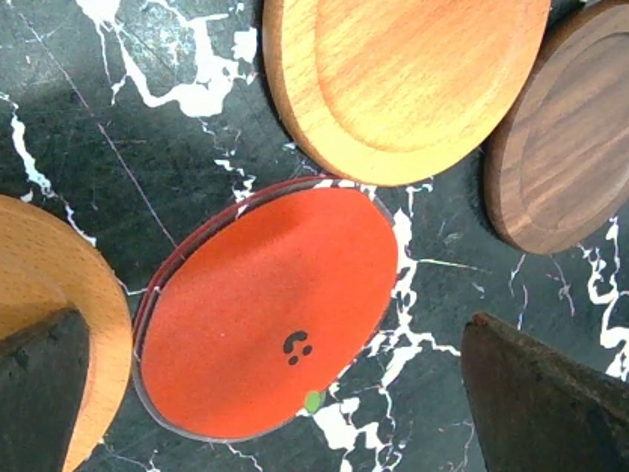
Confirm or deny: the red coaster at (258, 299) is wider than 6 inches. no
Need the closer of the orange-brown coaster at (406, 12) and the dark brown coaster at (582, 119) to the camera. orange-brown coaster
Camera-to-red coaster at (258, 299) range? In inches, please. Digits only. 7.2
Estimate the distance that separates the orange-brown coaster at (406, 12) and the red coaster at (258, 299). In inches, please. Digits only. 3.3
